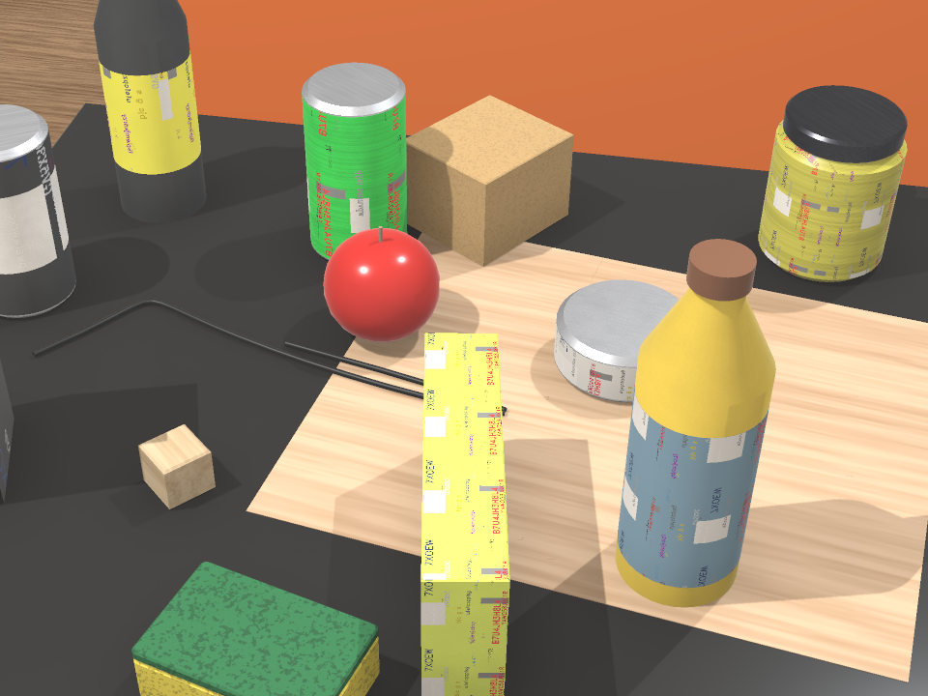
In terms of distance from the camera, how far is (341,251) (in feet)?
2.938

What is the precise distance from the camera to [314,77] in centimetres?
93.8

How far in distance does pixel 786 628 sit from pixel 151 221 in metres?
0.525

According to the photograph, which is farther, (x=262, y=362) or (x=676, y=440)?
(x=262, y=362)

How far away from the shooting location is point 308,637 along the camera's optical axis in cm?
69.3

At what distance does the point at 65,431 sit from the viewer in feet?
2.802

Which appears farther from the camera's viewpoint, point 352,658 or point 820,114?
point 820,114

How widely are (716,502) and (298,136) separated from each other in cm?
53.2

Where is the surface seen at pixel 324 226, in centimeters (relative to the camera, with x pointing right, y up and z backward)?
(-9.2, 8.0, -97.0)

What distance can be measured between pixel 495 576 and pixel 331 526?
168 millimetres

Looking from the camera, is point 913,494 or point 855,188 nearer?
point 913,494

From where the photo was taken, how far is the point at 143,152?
98.7 cm

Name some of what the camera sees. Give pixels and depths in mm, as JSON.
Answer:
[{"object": "box", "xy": [487, 179], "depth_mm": 950}, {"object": "block", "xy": [177, 466], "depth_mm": 792}]

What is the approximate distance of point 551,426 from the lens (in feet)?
2.832

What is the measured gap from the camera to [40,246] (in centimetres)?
90.8

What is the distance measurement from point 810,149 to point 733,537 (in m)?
0.303

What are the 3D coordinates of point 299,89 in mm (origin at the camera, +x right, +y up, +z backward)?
(-143, 224, -1271)

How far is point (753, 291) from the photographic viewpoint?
3.185 ft
